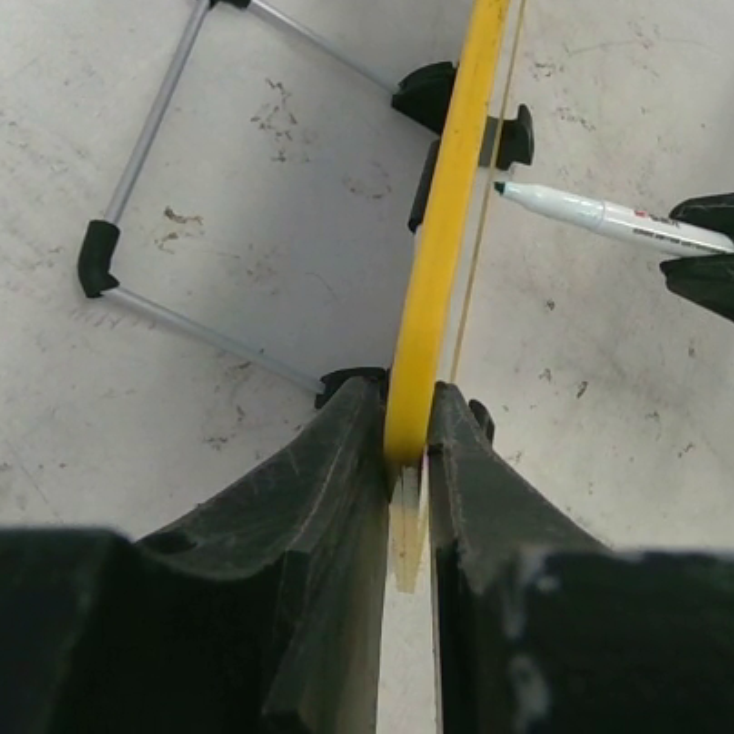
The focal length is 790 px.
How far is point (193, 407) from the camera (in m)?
0.28
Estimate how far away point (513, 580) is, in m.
0.03
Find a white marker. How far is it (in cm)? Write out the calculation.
Position in the image: (604, 217)
Edges: (498, 191), (730, 252)
Span in pixels = √((730 − 498)² + (252 − 191)²) = 240 px
Actual span ≈ 7.2 cm
Distance from the camera = focal length × actual span / span in pixels = 790 × 7.2 / 240 = 23.7 cm
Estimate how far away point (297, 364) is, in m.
0.31
